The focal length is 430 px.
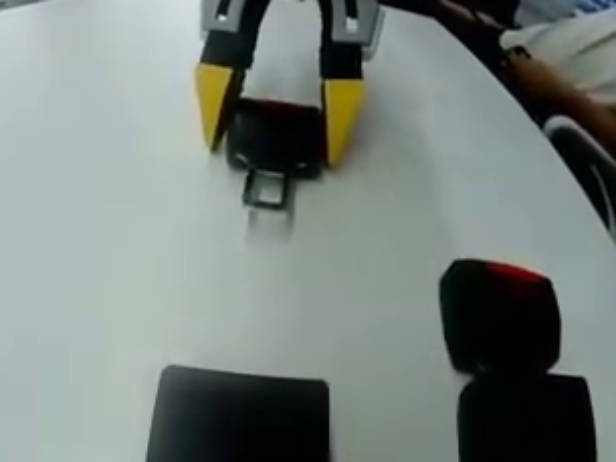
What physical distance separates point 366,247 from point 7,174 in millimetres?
206

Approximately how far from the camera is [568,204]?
28.8 centimetres

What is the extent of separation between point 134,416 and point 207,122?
0.541ft

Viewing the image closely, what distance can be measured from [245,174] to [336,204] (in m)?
0.05

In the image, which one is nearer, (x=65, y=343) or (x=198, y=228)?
(x=65, y=343)

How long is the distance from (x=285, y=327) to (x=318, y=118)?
5.07 inches

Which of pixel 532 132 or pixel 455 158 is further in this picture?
pixel 532 132

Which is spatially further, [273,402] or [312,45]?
[312,45]

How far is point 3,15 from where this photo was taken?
50.7 cm

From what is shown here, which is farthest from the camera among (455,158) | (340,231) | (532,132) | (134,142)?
(532,132)

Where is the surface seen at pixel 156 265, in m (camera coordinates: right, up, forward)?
(-0.064, -0.014, 0.174)

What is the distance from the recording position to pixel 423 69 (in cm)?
41.6

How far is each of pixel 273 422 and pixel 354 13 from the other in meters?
0.21

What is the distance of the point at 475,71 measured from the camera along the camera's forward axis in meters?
0.47

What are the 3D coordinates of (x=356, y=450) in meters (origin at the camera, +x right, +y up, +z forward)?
(0.019, -0.073, 0.132)

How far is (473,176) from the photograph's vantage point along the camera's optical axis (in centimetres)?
27.5

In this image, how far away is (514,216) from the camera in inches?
9.96

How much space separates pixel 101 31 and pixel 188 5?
138 millimetres

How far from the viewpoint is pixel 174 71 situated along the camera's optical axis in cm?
32.0

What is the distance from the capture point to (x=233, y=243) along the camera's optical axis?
19.0 centimetres

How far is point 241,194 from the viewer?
21.6 cm

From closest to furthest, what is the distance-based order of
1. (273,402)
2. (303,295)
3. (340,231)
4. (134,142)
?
(273,402), (303,295), (340,231), (134,142)

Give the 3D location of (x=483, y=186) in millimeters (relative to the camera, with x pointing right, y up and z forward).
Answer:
(117, 34, 270)
